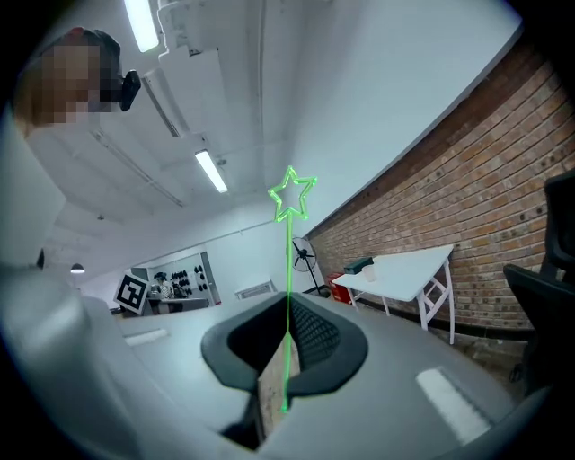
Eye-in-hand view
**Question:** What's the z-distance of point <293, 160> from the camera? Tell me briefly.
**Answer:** Estimated at 2.34 m.

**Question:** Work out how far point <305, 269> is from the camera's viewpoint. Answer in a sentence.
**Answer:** Point <305, 269> sits about 2.96 m away.

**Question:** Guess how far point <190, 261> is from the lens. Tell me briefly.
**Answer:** 4.66 m, roughly.

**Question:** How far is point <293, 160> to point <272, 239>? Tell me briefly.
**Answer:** Looks like 1.99 m.

